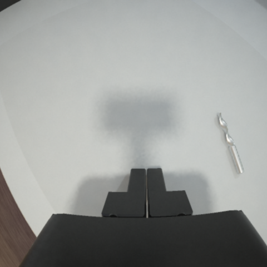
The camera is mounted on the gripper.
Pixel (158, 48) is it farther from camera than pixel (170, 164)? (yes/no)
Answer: Yes.
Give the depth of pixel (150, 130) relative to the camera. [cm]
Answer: 17.9 centimeters.
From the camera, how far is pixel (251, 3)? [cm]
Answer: 35.6 centimeters.
